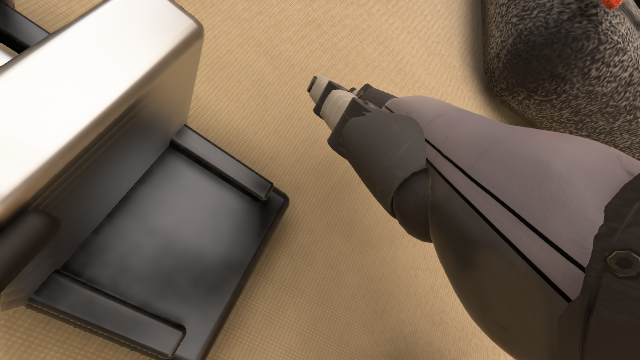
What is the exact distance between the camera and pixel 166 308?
0.151m

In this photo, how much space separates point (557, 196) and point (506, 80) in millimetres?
437

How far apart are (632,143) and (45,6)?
27.37 inches

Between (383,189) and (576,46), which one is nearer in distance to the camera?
(383,189)

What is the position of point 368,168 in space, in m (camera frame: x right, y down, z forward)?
(0.016, -0.004, 0.090)

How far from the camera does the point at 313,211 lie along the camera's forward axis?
9.48 inches

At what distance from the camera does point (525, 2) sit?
1.247 feet

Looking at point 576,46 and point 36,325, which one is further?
point 576,46

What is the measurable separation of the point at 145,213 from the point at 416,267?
9.43 inches

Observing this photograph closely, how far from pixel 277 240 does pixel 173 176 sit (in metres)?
0.089

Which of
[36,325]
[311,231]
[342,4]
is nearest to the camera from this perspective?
[36,325]

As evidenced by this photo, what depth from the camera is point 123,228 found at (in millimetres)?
151

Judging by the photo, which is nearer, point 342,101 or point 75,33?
point 75,33

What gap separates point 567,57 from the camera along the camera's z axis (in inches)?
13.38

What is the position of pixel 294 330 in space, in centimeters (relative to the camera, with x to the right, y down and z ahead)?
(-1.9, 11.1, 20.8)

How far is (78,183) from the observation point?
0.299 feet

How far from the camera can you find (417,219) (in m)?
0.075

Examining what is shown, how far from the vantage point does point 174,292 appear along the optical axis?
15.4 cm

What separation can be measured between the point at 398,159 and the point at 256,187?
0.385 ft

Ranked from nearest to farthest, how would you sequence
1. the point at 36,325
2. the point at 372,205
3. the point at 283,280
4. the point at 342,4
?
1. the point at 36,325
2. the point at 283,280
3. the point at 372,205
4. the point at 342,4

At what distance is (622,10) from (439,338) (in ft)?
1.459

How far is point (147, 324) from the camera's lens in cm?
13.6

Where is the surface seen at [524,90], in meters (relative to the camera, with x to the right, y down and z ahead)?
(0.279, -0.122, 0.385)
